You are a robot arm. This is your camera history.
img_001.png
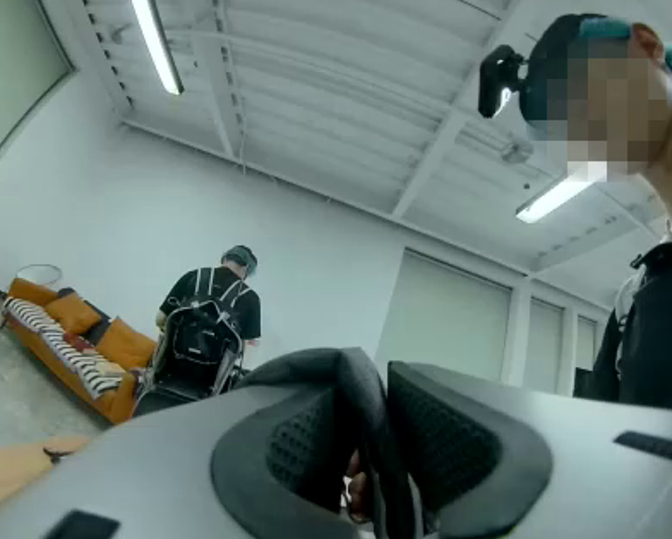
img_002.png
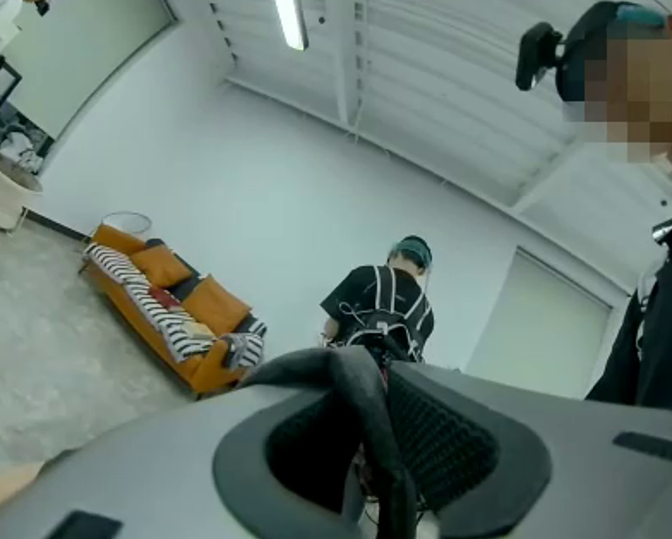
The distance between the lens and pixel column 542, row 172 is 5 feet.
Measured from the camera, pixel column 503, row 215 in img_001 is 7 feet away.
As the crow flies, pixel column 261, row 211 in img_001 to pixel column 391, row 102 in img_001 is 5 feet.
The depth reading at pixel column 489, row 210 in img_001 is 7 feet.
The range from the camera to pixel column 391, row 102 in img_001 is 5 feet.
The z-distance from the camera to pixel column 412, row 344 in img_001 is 8 feet.
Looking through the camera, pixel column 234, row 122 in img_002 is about 9 feet away.
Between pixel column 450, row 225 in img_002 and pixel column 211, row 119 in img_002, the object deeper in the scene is pixel column 211, row 119 in img_002.
